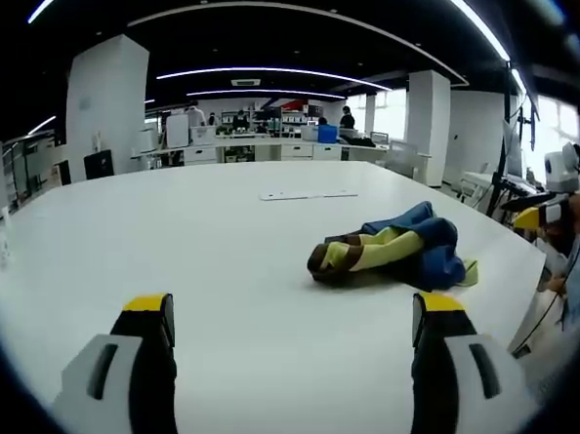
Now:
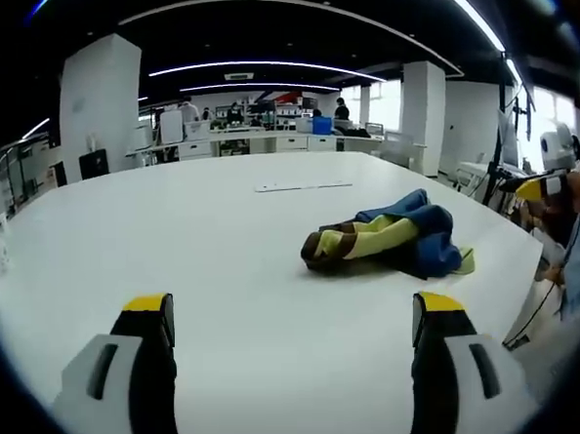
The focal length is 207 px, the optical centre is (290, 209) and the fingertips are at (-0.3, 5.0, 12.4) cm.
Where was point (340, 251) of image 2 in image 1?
[346, 263]
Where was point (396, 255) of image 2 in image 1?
[402, 267]
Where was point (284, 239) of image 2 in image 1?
[290, 248]
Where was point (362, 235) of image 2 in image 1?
[368, 247]
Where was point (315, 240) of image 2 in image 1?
[322, 252]
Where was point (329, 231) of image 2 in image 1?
[335, 243]
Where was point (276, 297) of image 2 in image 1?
[282, 308]
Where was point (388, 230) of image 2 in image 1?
[394, 243]
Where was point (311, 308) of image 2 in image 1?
[317, 319]
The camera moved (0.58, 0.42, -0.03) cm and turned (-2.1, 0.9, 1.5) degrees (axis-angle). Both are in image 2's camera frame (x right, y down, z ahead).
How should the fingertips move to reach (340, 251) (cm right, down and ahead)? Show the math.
Match in image 1: (346, 263)
Lens distortion: small
With the camera's turn undone = (346, 263) rotated by (2.1, -0.9, -1.5) degrees = (343, 253)
Parallax in x = 343 - 340 = 3 px, too small to triangulate
Depth by eye ≈ 25.4 cm
Right of the camera ≈ 6.3 cm
Down from the camera ≈ 5.4 cm
Offset = (right, down, depth) - fingertips = (6.3, 5.4, 25.4) - (-0.3, 5.0, 12.4) = (6.6, 0.4, 13.0) cm
Would closing now pinch that exact spot? no
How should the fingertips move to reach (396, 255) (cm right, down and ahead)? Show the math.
Match in image 1: (402, 267)
Lens distortion: too large to triangulate
Depth by eye ≈ 28.0 cm
Right of the camera ≈ 16.2 cm
Down from the camera ≈ 7.0 cm
Offset = (right, down, depth) - fingertips = (16.2, 7.0, 28.0) - (-0.3, 5.0, 12.4) = (16.5, 2.0, 15.6) cm
Would closing now pinch that exact spot? no
